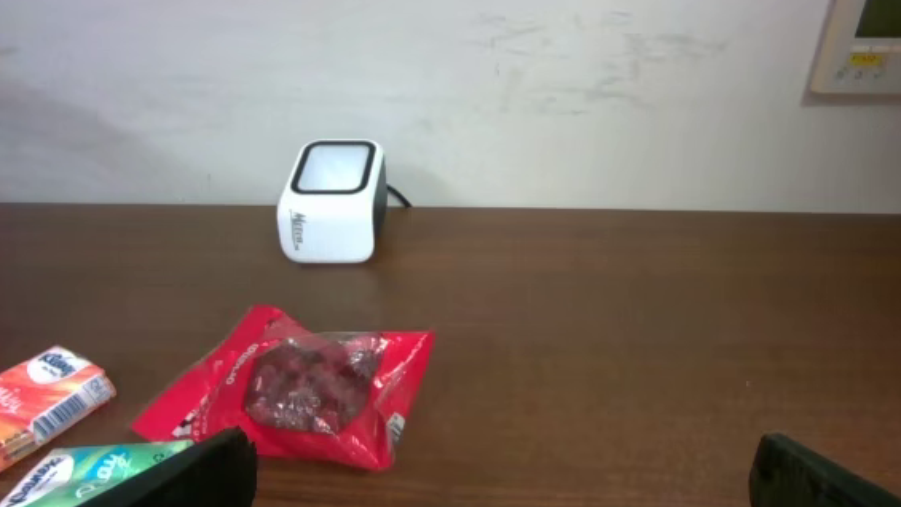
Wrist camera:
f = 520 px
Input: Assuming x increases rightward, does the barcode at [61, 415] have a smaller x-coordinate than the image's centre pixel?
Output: yes
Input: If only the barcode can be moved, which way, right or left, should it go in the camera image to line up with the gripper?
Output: right
